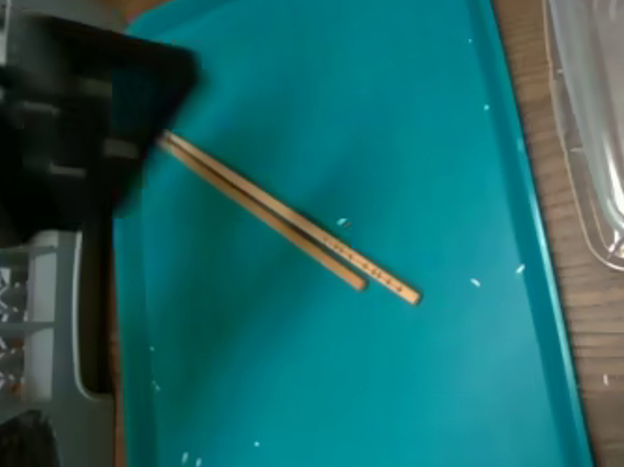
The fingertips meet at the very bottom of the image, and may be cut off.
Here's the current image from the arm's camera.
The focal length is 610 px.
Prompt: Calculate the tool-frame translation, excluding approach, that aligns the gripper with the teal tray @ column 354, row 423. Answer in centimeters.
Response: The in-plane displacement from the gripper axis to the teal tray @ column 354, row 423 amounts to 0.4 centimeters right and 18.9 centimeters down.

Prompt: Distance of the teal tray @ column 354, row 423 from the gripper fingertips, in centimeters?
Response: The fingertips are 28.3 centimeters from the teal tray @ column 354, row 423.

